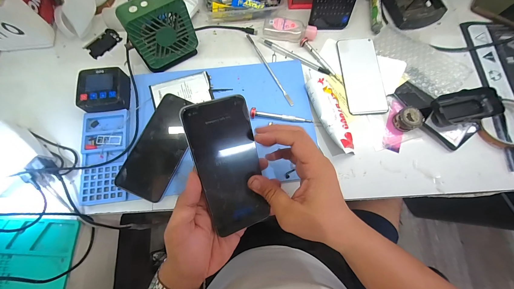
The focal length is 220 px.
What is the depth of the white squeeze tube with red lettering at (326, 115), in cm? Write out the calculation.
Opposite edges: (314, 78), (349, 153)
Physical size across the line of sight ~ 14.0 cm
Size in pixels = sqrt((349 - 314)**2 + (153 - 78)**2) = 83 px
Distance from the camera = focal length * physical size / size in pixels = 220 * 14.0 / 83 = 37.1 cm
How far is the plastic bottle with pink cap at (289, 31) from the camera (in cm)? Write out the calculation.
Opposite edges: (263, 26), (316, 34)
Physical size across the line of sight ~ 10.4 cm
Size in pixels = sqrt((316 - 263)**2 + (34 - 26)**2) = 54 px
Distance from the camera = focal length * physical size / size in pixels = 220 * 10.4 / 54 = 42.4 cm
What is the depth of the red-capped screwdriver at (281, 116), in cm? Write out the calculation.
Opposite edges: (250, 114), (312, 120)
Physical size across the line of sight ~ 10.6 cm
Size in pixels = sqrt((312 - 250)**2 + (120 - 114)**2) = 62 px
Distance from the camera = focal length * physical size / size in pixels = 220 * 10.6 / 62 = 37.6 cm
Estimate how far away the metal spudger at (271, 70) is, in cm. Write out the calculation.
Opposite edges: (247, 34), (292, 106)
Physical size across the line of sight ~ 15.8 cm
Size in pixels = sqrt((292 - 247)**2 + (106 - 34)**2) = 85 px
Distance from the camera = focal length * physical size / size in pixels = 220 * 15.8 / 85 = 40.9 cm
